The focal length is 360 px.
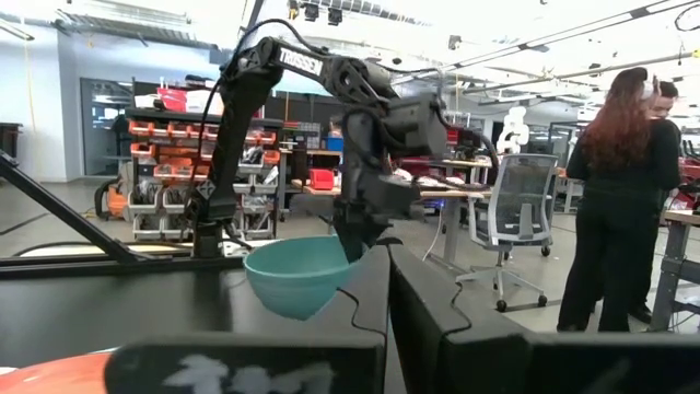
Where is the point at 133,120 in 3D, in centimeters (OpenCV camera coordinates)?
(-116.3, -40.6, 185.8)

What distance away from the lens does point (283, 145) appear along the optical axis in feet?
7.769

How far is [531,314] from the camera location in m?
2.152

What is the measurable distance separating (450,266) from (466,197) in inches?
21.96

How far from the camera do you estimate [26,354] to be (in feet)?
1.295

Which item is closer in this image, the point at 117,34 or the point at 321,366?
the point at 321,366

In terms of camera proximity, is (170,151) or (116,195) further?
(116,195)

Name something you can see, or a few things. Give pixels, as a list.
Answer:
- bowl [301, 273]

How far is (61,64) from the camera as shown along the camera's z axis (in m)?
4.092

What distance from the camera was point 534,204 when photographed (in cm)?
234.5

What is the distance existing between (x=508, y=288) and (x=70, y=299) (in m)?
2.569

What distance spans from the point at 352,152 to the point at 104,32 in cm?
526.8

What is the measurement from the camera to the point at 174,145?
1904 mm

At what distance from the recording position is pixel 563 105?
16.692 ft

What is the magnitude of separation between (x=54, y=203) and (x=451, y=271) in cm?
254.9

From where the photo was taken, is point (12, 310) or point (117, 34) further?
point (117, 34)

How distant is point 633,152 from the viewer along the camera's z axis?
5.096 ft

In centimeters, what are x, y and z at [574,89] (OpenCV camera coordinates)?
(319.6, -154.6, 498.9)
